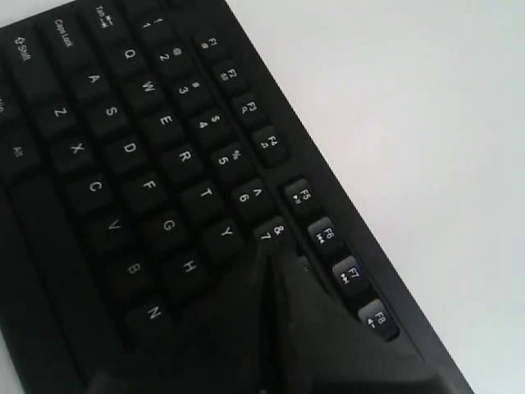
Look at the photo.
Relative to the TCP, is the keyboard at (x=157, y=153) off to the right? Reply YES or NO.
NO
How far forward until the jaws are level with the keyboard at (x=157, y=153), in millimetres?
Approximately 65mm
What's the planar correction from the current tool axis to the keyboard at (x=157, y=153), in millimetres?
Left by 45mm, up by 24mm
